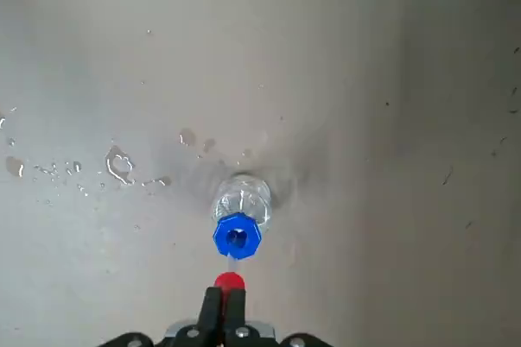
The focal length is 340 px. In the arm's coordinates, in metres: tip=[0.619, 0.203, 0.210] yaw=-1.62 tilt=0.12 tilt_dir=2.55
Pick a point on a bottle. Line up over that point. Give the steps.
Bottle: pixel (241, 207)
Going straight down, the gripper lands at: (242, 232)
Offset right in the image ≈ -0.003 m
Offset up in the image ≈ 0.013 m
Image right, in the arm's axes = (cos(yaw), sin(yaw)) = (cos(-1.62), sin(-1.62)) = (-0.049, -0.999)
Image up, in the arm's axes = (-sin(yaw), cos(yaw)) = (0.999, -0.049)
Move = offset right · image right + offset up · image up = -0.003 · (-0.049, -0.999) + 0.013 · (0.999, -0.049) = (0.013, 0.002) m
Target = tip + move = (0.619, 0.203) + (0.013, 0.002) = (0.632, 0.205) m
Length of the move = √(0.013² + 0.002²) = 0.013 m
Lined up before moving (within 0.02 m)? 0.013 < 0.02, so yes
